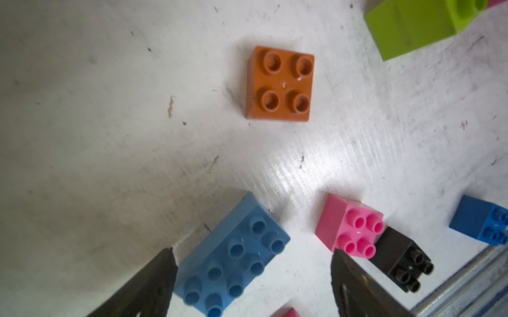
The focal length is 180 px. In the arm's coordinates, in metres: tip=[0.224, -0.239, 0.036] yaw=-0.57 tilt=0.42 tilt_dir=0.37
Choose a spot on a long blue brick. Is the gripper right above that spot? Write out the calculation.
Long blue brick: pixel (234, 258)
Spot straight below the gripper: (251, 253)
Gap right in the picture ~ -0.010 m
Gap up in the picture ~ 0.001 m
Picture right, in the arm's axes = (cos(yaw), sin(yaw)) = (cos(-0.57), sin(-0.57)) = (0.842, -0.540)
Picture up, in the arm's axes = (-sin(yaw), cos(yaw)) = (0.540, 0.842)
Move = gap right * picture right + gap up * picture up = -0.010 * (0.842, -0.540) + 0.001 * (0.540, 0.842) = (-0.008, 0.006) m
Goal = tip + move = (0.224, -0.239) + (-0.008, 0.006) = (0.216, -0.233) m
Distance to move = sqrt((-0.008)**2 + 0.006**2) = 0.010 m
Lined up (within 0.02 m)? 0.010 < 0.02, so yes
